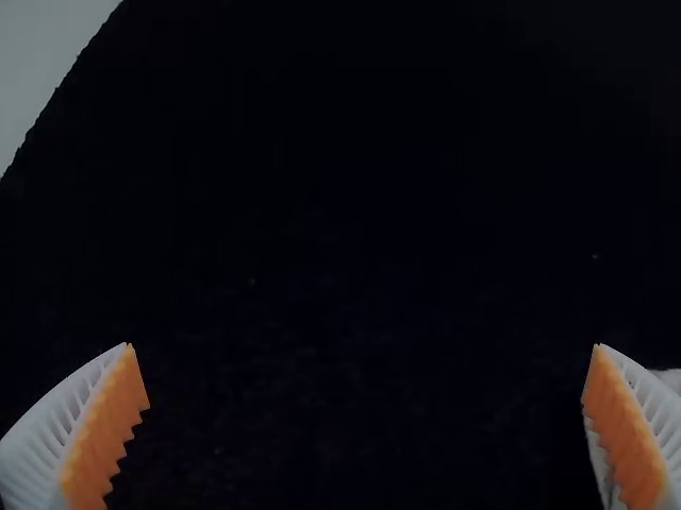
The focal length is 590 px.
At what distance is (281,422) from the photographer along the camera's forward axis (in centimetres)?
21.6

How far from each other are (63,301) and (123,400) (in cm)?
15.2

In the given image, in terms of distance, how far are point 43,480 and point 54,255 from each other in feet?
0.64

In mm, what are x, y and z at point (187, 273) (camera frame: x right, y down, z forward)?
(-80, 4, 245)

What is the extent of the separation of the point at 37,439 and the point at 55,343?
0.508 ft

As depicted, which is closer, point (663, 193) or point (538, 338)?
point (538, 338)

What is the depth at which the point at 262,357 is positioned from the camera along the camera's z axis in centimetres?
23.0

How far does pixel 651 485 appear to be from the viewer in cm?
8.1

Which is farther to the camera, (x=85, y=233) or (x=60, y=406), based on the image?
(x=85, y=233)

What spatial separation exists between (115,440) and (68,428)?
0.01m

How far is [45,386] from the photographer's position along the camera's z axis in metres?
0.20

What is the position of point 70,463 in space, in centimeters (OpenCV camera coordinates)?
(-5.0, 3.3, 7.9)

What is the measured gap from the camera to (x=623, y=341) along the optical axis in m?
0.26

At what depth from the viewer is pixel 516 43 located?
40.3 cm

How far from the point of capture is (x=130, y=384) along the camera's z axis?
0.11 meters

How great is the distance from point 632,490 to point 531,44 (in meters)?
0.39

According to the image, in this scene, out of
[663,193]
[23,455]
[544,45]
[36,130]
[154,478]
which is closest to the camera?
[23,455]

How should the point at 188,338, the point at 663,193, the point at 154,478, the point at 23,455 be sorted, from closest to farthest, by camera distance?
1. the point at 23,455
2. the point at 154,478
3. the point at 188,338
4. the point at 663,193

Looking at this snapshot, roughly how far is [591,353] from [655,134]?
209 millimetres

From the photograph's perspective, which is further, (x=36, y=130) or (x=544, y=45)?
(x=544, y=45)

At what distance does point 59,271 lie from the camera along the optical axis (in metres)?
0.23

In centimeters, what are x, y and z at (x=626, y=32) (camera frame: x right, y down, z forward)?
(24.3, -22.3, 46.7)

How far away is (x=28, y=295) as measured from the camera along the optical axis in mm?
223
